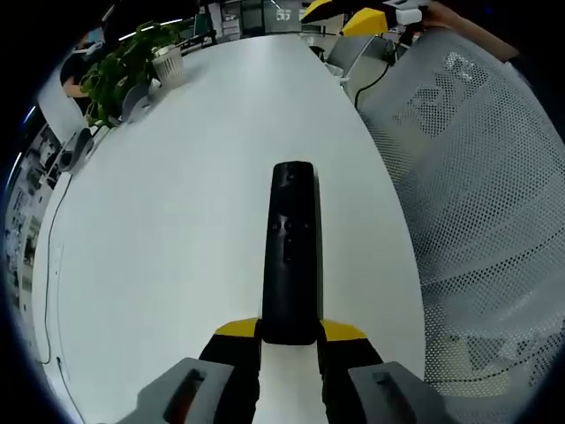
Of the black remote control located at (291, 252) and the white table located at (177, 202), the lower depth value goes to the black remote control.
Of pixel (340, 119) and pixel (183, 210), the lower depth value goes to pixel (183, 210).
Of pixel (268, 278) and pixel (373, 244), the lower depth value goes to pixel (268, 278).
